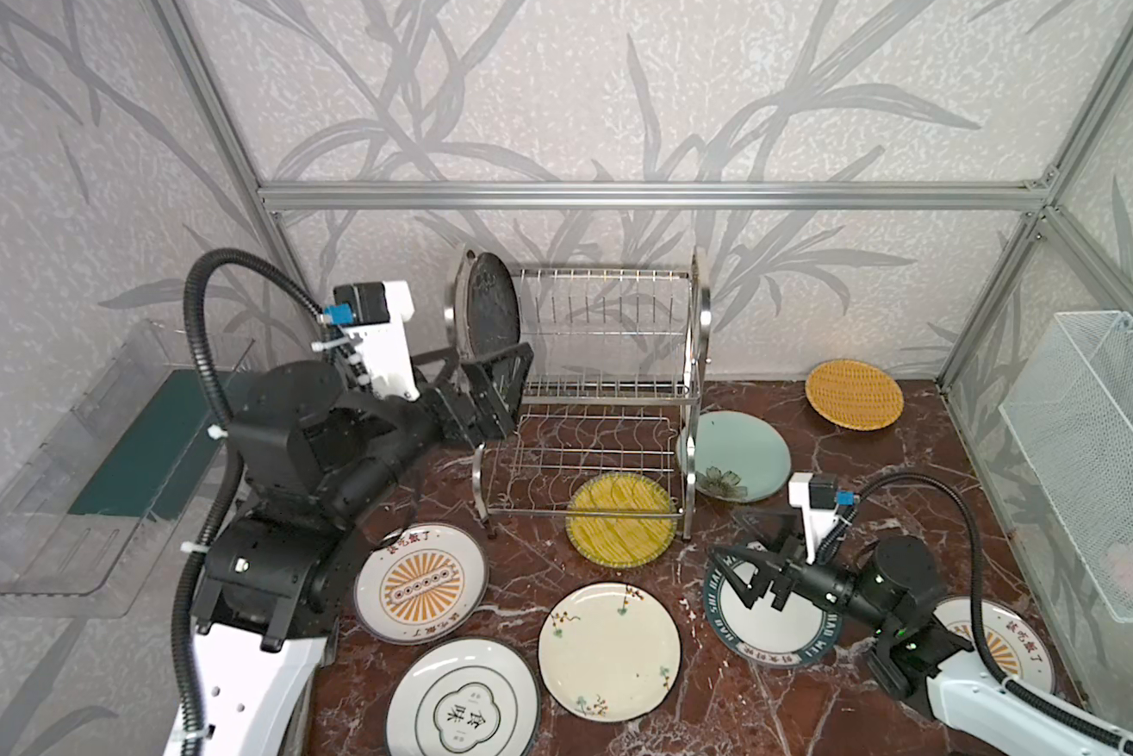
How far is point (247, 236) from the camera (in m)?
0.977
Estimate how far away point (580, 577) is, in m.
0.982
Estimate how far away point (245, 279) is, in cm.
97.4
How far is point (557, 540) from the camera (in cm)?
102.5
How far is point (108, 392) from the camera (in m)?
0.713
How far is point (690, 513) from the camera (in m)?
0.961
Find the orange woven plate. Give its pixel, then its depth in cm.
(858, 397), 121.5 cm
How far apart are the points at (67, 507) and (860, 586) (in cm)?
82.4
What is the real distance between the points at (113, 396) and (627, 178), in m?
0.727
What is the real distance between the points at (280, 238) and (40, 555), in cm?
58.0
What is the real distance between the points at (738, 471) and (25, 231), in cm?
95.3
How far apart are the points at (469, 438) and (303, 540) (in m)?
0.141
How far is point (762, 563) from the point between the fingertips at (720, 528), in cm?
9.5
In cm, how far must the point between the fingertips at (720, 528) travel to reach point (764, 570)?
9.8
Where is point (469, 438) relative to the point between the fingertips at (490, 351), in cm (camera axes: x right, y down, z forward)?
-0.1, 7.9, -7.8
